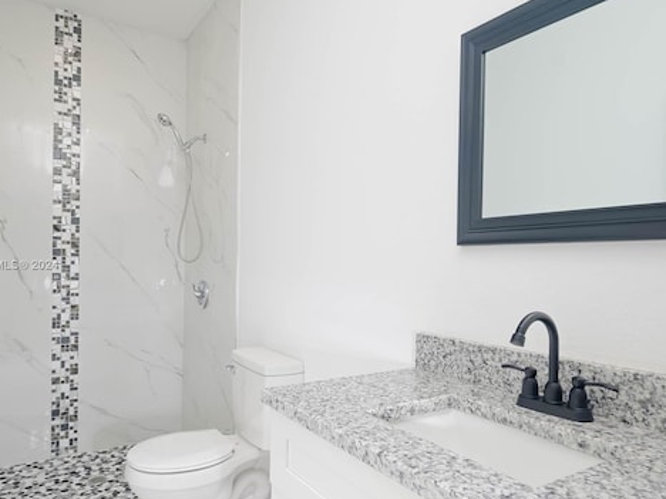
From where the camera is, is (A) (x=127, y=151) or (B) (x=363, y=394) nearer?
(B) (x=363, y=394)

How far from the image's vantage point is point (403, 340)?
4.78ft

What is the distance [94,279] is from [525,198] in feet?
8.97

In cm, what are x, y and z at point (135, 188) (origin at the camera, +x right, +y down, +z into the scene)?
(-131, -40, 314)

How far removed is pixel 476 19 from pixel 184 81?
2565mm

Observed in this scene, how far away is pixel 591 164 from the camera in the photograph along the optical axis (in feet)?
3.40

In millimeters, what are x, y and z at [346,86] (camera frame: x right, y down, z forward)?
(49, -598, 1747)

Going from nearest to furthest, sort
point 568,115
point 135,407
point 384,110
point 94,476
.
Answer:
point 568,115 → point 384,110 → point 94,476 → point 135,407

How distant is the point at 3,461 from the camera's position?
270 cm

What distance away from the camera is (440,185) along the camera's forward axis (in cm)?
136

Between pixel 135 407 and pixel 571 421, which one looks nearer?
pixel 571 421

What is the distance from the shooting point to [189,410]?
314cm

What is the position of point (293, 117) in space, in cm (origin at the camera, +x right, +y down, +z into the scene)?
(-17, -57, 207)

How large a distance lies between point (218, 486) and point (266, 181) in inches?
52.9

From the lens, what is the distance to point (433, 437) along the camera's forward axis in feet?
3.46

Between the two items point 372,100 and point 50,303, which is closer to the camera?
point 372,100

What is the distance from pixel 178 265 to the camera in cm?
329

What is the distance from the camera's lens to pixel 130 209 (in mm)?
3120

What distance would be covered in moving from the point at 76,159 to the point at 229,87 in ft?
3.66

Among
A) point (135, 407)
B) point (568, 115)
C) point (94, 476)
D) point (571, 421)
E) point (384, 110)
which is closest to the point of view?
point (571, 421)

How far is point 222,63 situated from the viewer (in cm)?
280

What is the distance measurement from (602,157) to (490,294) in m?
0.41

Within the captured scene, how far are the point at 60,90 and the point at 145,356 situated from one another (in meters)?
1.76
